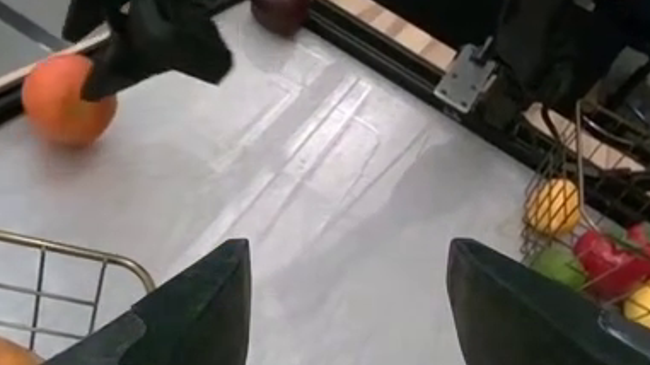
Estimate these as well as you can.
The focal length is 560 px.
- In terms of depth, which comes first from the camera: the orange-yellow fruit seen at <67, 120> or the yellow lemon seen at <553, 207>?
- The orange-yellow fruit
- For a 0.04 m opening, is the yellow lemon seen at <553, 207> narrow enough? (yes/no)
- No
